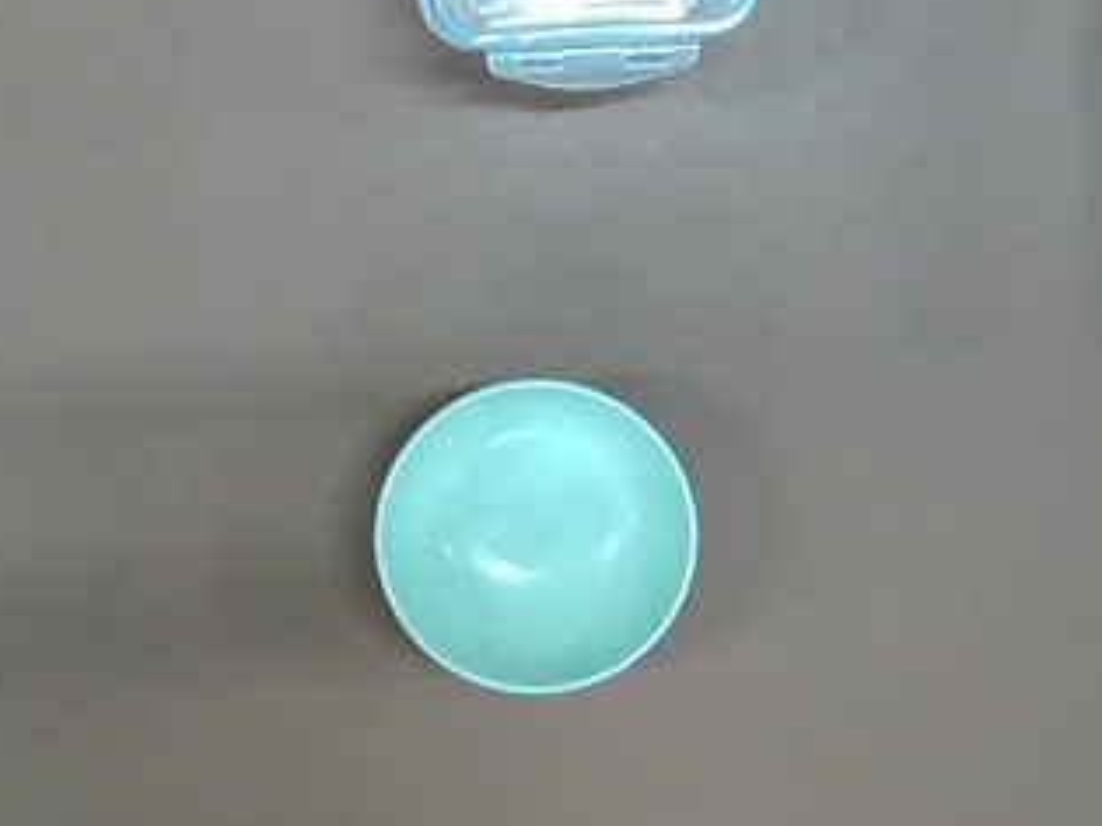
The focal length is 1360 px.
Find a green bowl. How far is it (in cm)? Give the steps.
Pixel: (537, 512)
Edges: (376, 537), (697, 537)
Span in pixels = 697 − 376 = 321 px
Actual span ≈ 13.8 cm
Depth = focal length × actual span ÷ span in pixels = 1360 × 13.8 ÷ 321 = 58.5 cm
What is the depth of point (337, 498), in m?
0.614
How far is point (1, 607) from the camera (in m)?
0.621
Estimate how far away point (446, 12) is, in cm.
53.0
